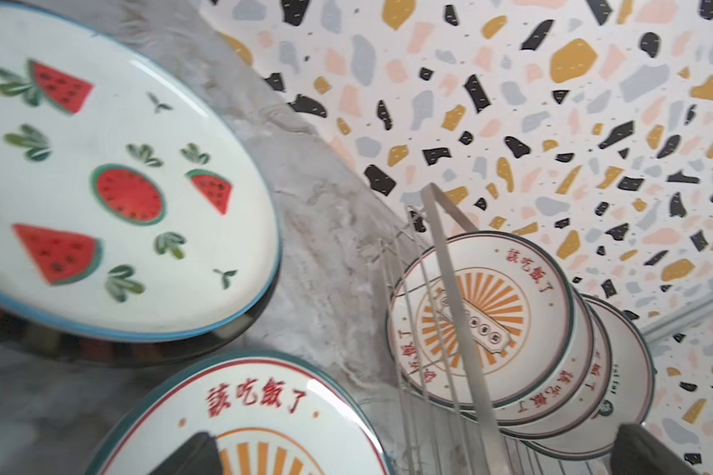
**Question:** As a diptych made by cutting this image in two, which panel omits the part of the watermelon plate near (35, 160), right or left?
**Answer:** right

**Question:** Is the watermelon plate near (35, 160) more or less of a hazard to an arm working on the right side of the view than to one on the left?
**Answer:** less

